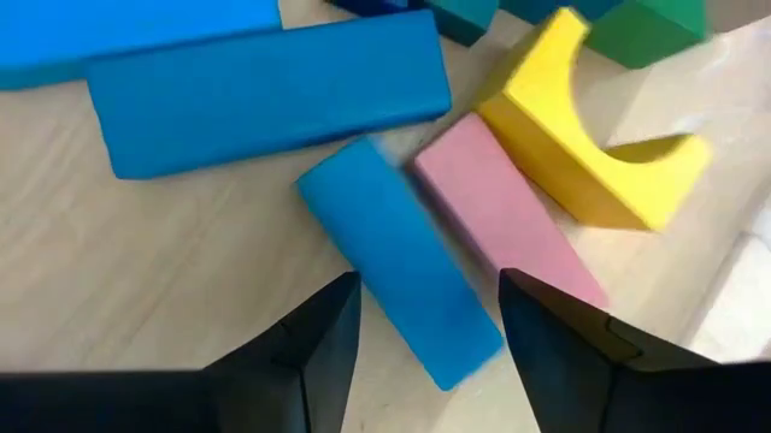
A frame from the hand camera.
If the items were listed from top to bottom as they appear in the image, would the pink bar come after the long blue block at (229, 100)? yes
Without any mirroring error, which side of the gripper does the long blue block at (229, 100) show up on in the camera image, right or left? left
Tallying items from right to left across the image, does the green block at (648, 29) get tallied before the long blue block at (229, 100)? yes
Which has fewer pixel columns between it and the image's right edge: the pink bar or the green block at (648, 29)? the green block
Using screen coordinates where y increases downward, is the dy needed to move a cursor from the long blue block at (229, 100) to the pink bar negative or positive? positive
